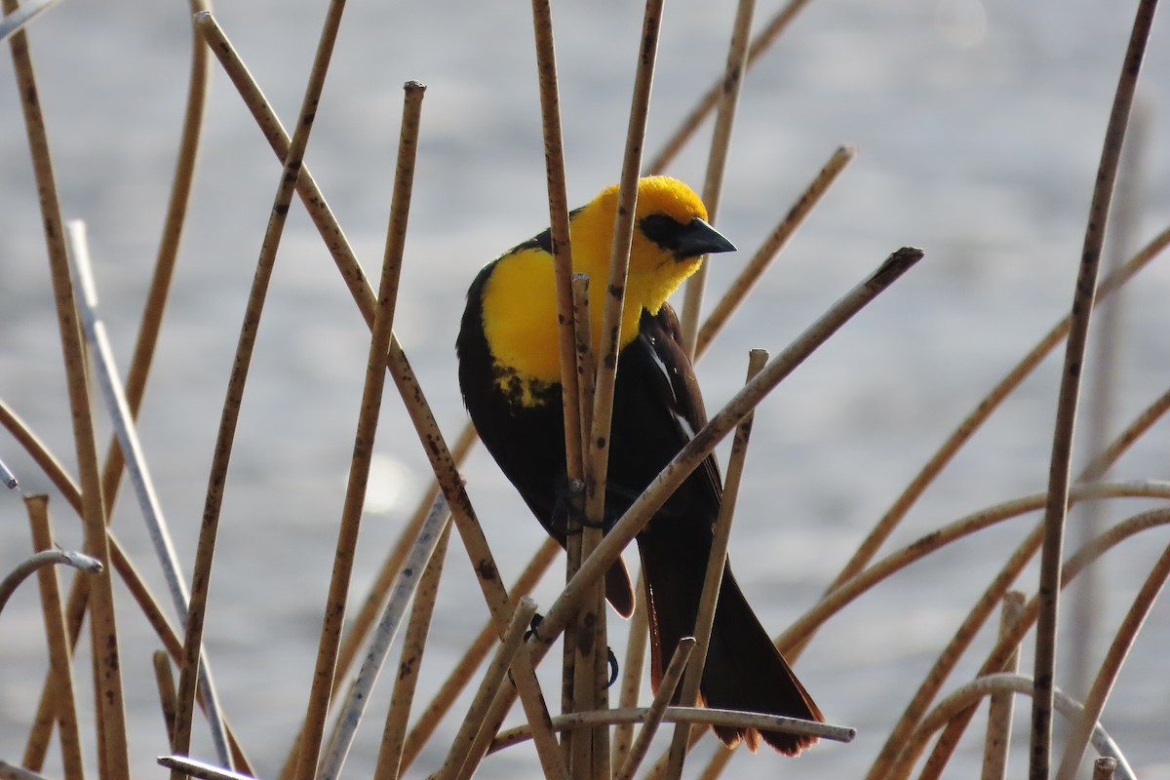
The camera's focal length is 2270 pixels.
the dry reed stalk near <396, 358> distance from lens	79 centimetres
